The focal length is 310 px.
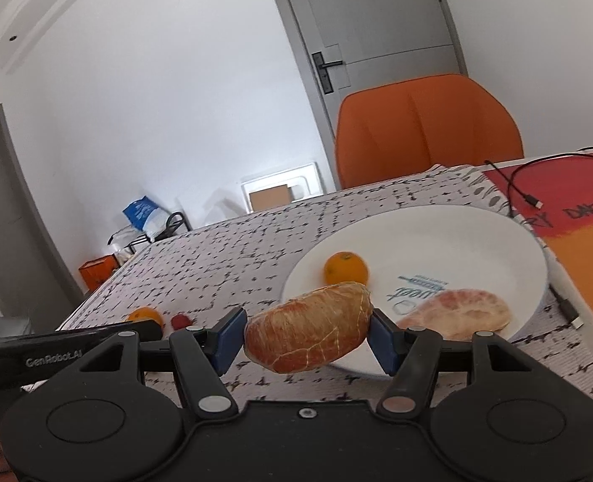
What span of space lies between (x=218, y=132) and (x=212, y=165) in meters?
0.213

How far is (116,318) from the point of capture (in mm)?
369

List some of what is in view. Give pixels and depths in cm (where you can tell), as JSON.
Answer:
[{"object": "red-orange mat", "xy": [585, 214]}, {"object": "peeled grapefruit segment", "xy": [309, 334], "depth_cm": 11.3}, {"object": "white plate", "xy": [488, 235], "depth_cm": 23.9}]

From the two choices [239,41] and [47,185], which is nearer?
[239,41]

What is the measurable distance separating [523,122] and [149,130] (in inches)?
80.67

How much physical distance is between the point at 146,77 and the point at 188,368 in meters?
2.085

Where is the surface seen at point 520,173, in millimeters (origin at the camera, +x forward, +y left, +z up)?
(388, -345, 105)

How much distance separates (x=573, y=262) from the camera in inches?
7.95

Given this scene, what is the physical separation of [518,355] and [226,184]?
1.916 m

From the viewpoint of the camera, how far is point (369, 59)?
1.410 m

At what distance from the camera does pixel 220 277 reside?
0.382m

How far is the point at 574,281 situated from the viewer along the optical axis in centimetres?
18.4

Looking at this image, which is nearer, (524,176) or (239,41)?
(524,176)

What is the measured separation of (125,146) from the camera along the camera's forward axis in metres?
1.853

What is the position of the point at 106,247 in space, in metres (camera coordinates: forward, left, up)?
(2.261, 1.572, -0.054)

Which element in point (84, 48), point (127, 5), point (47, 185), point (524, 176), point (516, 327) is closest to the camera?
point (516, 327)

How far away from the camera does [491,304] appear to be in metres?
0.177

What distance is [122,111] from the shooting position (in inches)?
68.43
